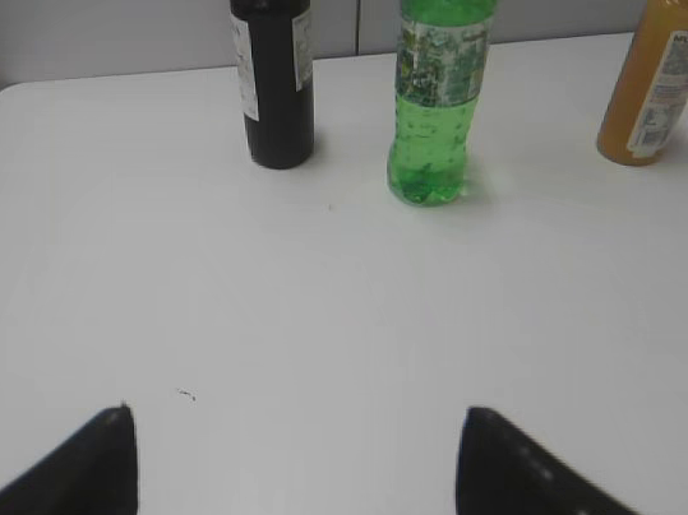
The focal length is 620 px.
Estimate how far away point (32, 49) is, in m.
0.60
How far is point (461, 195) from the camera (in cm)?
48.6
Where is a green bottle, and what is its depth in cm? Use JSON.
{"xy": [446, 32], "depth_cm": 37.8}
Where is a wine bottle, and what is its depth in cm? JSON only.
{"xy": [272, 28], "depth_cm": 43.4}
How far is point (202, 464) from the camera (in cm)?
34.3
